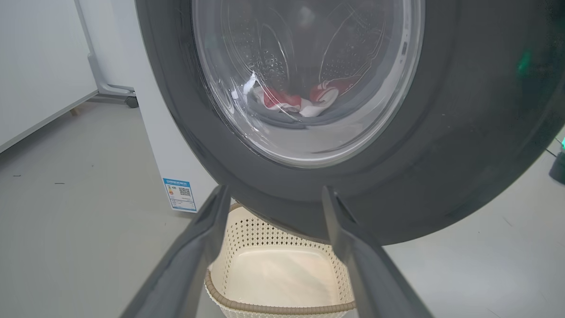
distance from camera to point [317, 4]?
Roughly 0.38 meters.
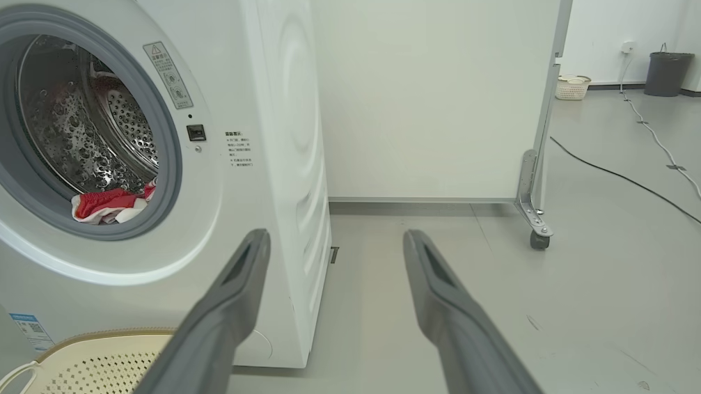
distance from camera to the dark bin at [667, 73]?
Roughly 2.57 meters.
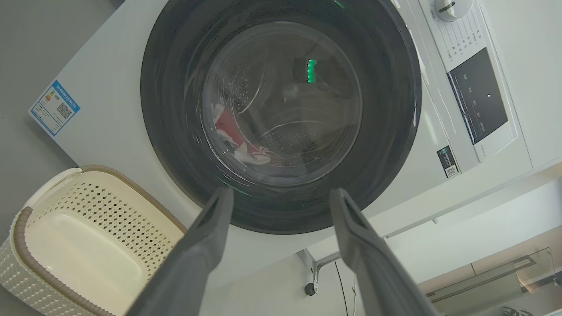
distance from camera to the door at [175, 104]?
Roughly 0.44 meters.
